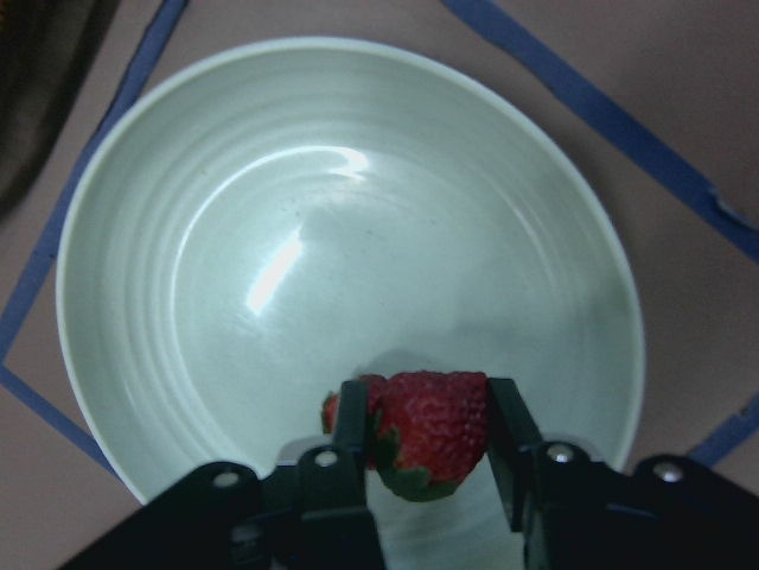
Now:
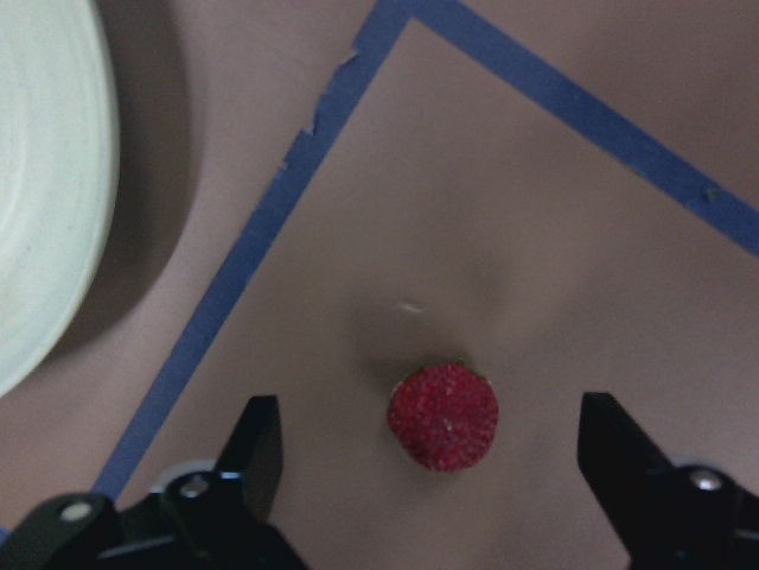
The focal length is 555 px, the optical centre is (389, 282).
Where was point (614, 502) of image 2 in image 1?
on the gripper
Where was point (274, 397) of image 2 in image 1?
on the gripper
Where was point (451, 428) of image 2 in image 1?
out of view
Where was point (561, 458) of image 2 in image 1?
out of view
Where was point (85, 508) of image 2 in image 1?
on the gripper
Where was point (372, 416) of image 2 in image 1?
out of view
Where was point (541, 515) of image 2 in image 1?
out of view
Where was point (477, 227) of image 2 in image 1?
out of view
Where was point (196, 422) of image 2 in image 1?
out of view
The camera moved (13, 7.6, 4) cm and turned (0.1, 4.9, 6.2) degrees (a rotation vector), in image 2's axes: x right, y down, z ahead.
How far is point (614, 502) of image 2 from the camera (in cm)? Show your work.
Match in image 1: it moves with the camera, so can't triangulate
Estimated depth ≈ 12.2 cm
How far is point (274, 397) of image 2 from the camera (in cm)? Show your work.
Match in image 1: it moves with the camera, so can't triangulate
Estimated depth ≈ 14.3 cm
